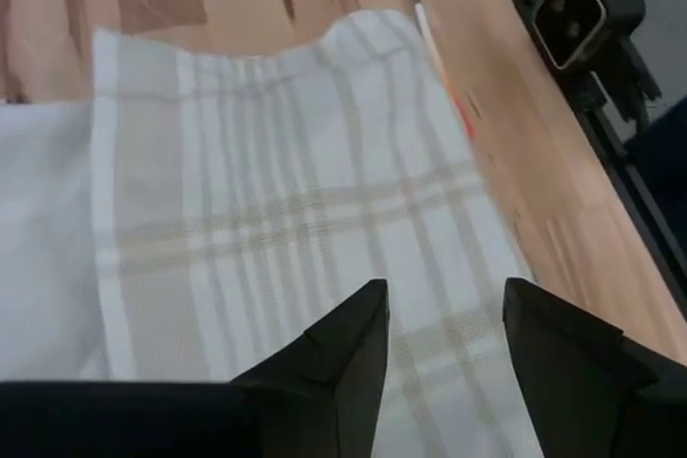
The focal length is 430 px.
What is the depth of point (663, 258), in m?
0.220
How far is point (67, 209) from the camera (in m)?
0.186
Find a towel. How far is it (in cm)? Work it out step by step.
Position in the image: (288, 185)
Edge pixels: (96, 252), (506, 230)
Apparent size = sqrt((506 - 96)**2 + (252 - 230)**2) = 411 px
Physical size ~ 18.0 cm
Depth = focal length * physical size / apparent size = 430 * 18.0 / 411 = 18.8 cm
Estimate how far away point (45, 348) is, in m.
0.169
